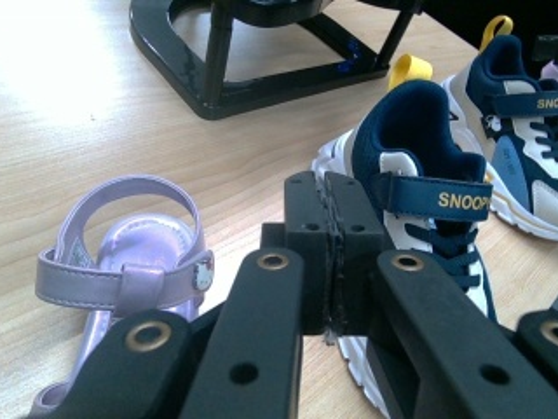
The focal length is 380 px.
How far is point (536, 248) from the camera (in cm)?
34.0
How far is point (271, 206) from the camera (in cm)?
27.7
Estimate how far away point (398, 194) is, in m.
0.20
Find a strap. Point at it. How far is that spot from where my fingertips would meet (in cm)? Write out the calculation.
Where the fingertips would meet: pixel (311, 192), depth ~ 10.8 cm
Strap: pixel (421, 196), depth ~ 19.2 cm
Ahead = object depth - fingertip depth = 19.2 - 10.8 = 8.4 cm
Right of the fingertips ~ 5.9 cm
Down from the fingertips ~ -0.2 cm
Straight-line distance = sqrt(ahead**2 + right**2 + down**2) = sqrt(8.4**2 + 5.9**2 + (-0.2)**2) = 10.3 cm
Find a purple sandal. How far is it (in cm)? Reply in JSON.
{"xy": [149, 273], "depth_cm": 14.1}
